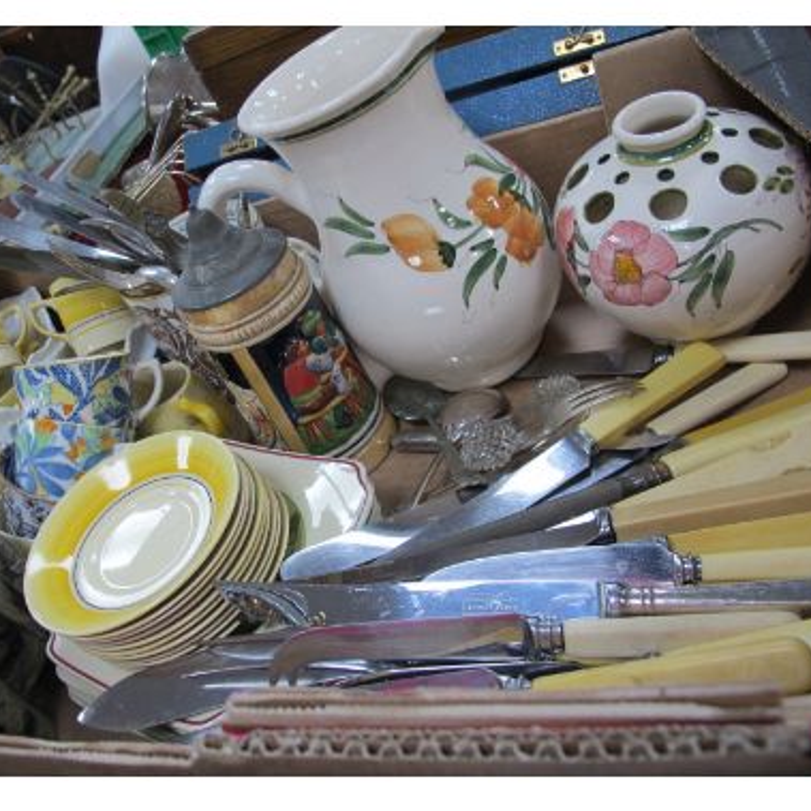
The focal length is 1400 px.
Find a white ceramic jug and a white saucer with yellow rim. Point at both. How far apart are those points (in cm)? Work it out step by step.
White ceramic jug: at (405, 208), depth: about 74.2 cm
White saucer with yellow rim: at (131, 533), depth: about 75.9 cm
Difference in the image plane: about 22.8 cm
Depth difference = 75.9 - 74.2 = 1.7 cm
Distance = sqrt(difference in the image plane^2 + depth difference^2) = sqrt(22.8^2 + 1.7^2) = 22.9 cm
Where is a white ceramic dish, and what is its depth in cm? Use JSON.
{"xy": [317, 510], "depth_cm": 76.3}
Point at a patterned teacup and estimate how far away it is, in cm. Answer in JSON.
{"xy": [86, 390], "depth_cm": 81.8}
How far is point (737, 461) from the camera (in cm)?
67.8
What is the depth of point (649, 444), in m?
0.716
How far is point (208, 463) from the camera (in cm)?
76.5
